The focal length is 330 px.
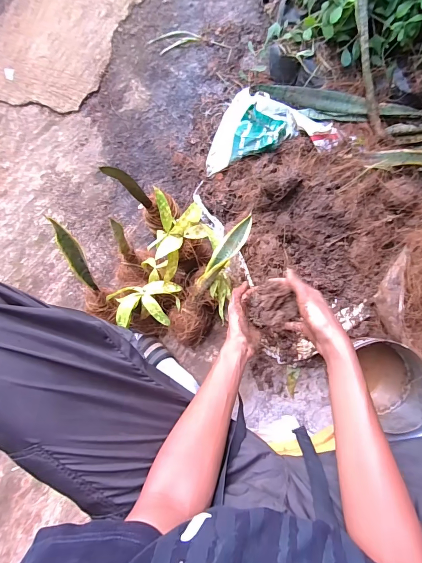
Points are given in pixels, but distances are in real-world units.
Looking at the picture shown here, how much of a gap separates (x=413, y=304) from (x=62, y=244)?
2.037ft

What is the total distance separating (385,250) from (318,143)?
0.269 meters

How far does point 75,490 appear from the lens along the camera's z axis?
37.2 cm

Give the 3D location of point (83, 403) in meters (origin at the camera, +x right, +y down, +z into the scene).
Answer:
(-0.146, 0.139, 0.379)

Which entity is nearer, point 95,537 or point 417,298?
point 95,537

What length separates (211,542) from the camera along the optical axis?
11.44 inches

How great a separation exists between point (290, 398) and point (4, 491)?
0.695 metres

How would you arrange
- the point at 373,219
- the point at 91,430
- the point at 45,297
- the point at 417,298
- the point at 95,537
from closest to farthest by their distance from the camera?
the point at 95,537 < the point at 91,430 < the point at 417,298 < the point at 373,219 < the point at 45,297

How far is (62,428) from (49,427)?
1.3cm

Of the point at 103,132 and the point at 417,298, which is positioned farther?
the point at 103,132

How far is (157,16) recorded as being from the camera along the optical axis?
2.839 feet

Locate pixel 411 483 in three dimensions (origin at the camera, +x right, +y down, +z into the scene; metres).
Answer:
(0.238, 0.239, 0.394)

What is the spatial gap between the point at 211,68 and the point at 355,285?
0.637 m

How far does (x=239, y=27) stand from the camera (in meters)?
0.836

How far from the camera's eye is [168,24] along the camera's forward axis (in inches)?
33.86

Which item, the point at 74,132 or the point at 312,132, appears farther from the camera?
the point at 74,132

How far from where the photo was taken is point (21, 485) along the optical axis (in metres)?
0.775

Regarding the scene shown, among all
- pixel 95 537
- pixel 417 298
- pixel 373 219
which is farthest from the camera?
pixel 373 219

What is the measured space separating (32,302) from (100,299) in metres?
0.275

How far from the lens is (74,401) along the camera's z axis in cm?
37.2

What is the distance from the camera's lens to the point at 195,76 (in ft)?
2.750

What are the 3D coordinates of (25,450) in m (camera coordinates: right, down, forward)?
(-0.192, 0.174, 0.343)

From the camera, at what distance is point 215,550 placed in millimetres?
283
